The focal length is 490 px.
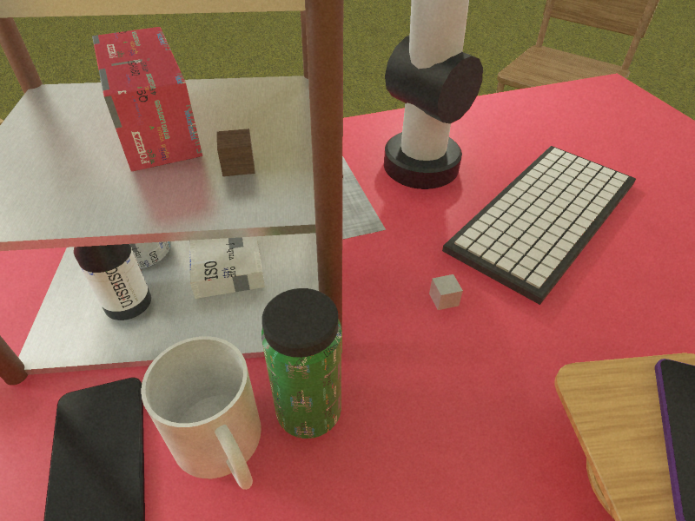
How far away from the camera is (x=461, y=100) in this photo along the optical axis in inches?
24.71

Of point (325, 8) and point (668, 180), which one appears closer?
point (325, 8)

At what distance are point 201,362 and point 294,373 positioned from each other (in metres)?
0.108

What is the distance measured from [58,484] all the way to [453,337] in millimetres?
381

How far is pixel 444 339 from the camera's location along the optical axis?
0.518m

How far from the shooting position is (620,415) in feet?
1.285

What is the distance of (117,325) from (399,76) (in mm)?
444

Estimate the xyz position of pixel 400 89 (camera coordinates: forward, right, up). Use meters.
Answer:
(0.636, 0.069, 0.221)

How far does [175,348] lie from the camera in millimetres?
397

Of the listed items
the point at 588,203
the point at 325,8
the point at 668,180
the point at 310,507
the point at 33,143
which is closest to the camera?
the point at 325,8

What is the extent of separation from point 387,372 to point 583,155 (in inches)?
20.05

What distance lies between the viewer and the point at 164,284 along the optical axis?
1.822 ft

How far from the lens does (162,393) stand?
0.406 meters

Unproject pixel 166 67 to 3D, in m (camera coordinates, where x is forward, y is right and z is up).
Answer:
(0.413, -0.152, 0.162)

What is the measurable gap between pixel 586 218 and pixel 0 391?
68.4cm

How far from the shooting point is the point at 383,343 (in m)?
0.513

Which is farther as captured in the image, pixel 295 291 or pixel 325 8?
pixel 295 291

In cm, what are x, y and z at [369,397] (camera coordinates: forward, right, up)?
(46.9, 2.1, -13.0)

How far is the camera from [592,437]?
379mm

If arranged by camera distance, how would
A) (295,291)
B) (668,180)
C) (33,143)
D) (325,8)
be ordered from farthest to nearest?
(668,180) > (33,143) > (295,291) > (325,8)

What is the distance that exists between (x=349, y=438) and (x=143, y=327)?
0.243m

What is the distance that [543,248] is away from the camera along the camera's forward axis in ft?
1.943
